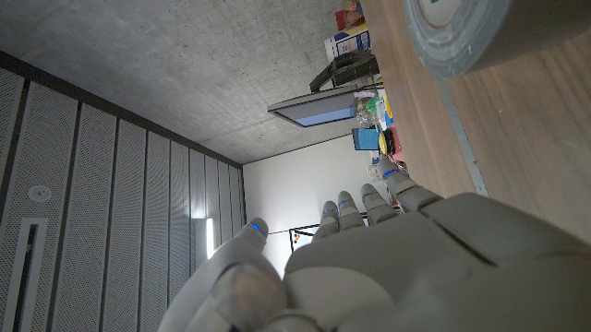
Question: I'd like the distance from the camera to the spot at (190, 245). Measure in meters. Digits only.
Answer: 1.73

Question: What is the depth value of the spot at (68, 278) (meters)? Digits only.
Answer: 1.02

Question: From where this photo was taken, how far away is the spot at (170, 216) (meters)? Digits only.
Answer: 1.61

Question: Find the distance between the spot at (190, 245) and the spot at (224, 134). Measure in meters. Digits only.
Answer: 0.96

Question: Which of the spot at (118, 292) or the spot at (353, 150) is the shorter distance from the camera?
Answer: spot at (118, 292)

Question: So how far away from us is the spot at (356, 181) in this picture (meters)? Digits only.
Answer: 2.24

Question: How far back from the lens is the spot at (224, 134) (meters)? Digits only.
Answer: 1.95

